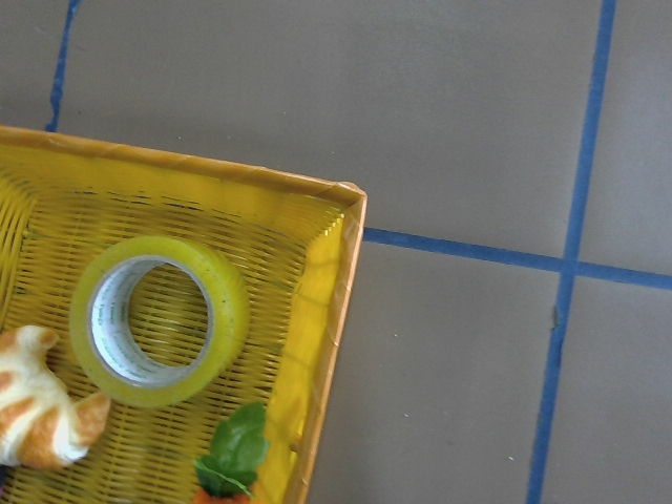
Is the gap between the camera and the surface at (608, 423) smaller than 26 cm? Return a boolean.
False

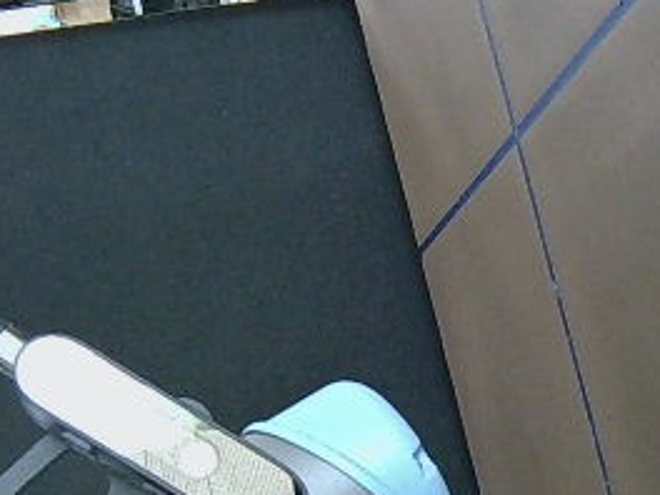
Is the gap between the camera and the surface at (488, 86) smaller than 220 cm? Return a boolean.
True

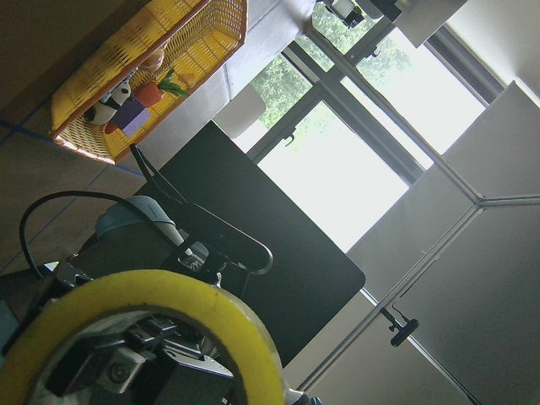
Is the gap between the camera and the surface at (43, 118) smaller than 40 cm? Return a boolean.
False

